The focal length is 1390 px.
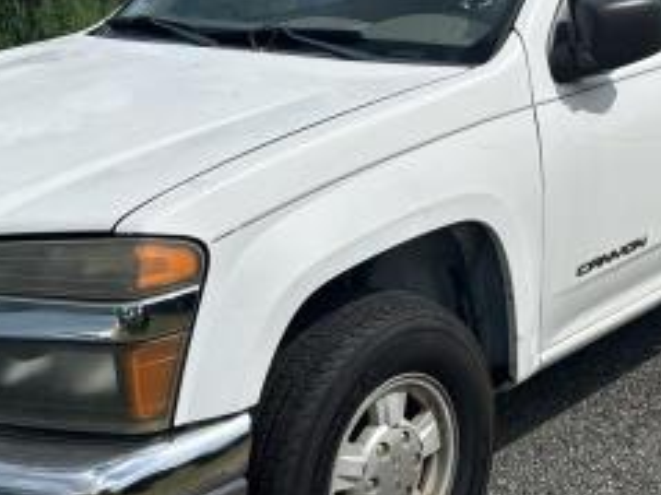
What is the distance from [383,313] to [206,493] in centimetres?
60

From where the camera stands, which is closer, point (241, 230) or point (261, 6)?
point (241, 230)

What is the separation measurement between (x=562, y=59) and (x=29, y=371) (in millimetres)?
1657

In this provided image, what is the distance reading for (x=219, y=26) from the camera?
415 cm

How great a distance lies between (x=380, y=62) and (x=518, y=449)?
138cm

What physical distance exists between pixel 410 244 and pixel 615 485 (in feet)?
3.74

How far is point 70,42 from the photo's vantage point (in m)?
4.37

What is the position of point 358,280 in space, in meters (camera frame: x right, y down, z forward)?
(0.07, 0.08, 3.34)

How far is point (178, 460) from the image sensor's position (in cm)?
272

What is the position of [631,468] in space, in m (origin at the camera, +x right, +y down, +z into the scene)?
(0.90, 0.66, 4.14)

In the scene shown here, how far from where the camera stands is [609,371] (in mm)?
4888

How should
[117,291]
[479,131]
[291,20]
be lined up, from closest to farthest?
[117,291] < [479,131] < [291,20]

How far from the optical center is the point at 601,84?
148 inches

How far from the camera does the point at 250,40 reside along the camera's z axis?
3974 mm

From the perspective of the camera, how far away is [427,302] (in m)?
3.23

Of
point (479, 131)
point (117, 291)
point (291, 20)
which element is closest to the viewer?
point (117, 291)

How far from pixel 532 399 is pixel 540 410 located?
102 mm

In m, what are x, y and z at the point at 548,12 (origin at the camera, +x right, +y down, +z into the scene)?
(0.59, -0.63, 3.69)

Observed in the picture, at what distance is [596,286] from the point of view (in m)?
3.87

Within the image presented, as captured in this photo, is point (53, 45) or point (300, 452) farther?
point (53, 45)

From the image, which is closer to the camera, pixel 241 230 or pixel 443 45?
pixel 241 230

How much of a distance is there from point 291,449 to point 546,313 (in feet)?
3.48

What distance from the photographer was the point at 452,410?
131 inches
